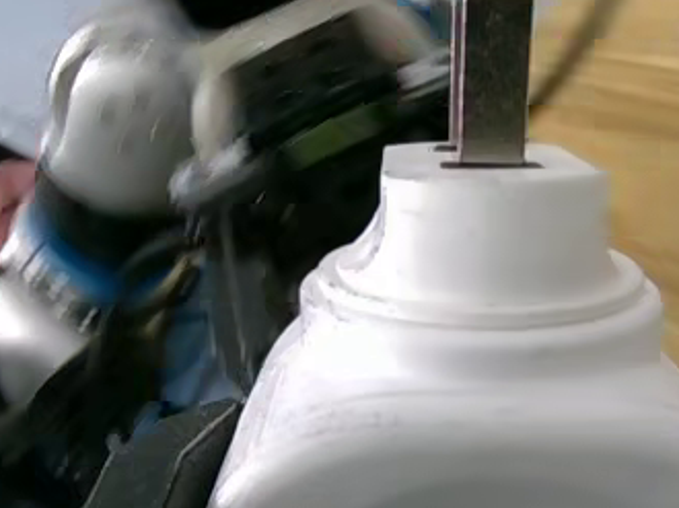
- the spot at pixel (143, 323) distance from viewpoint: 32.8 cm.
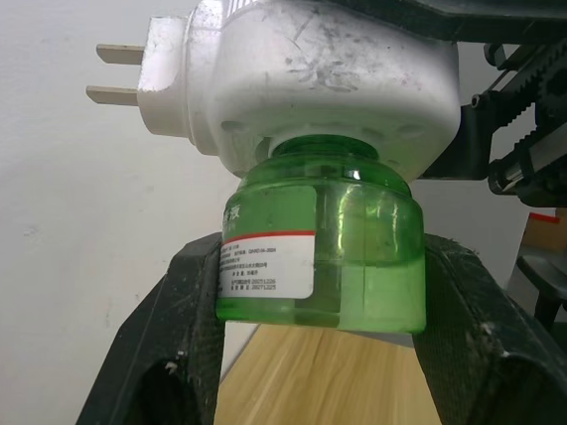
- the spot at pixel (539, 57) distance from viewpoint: 9.7 cm.
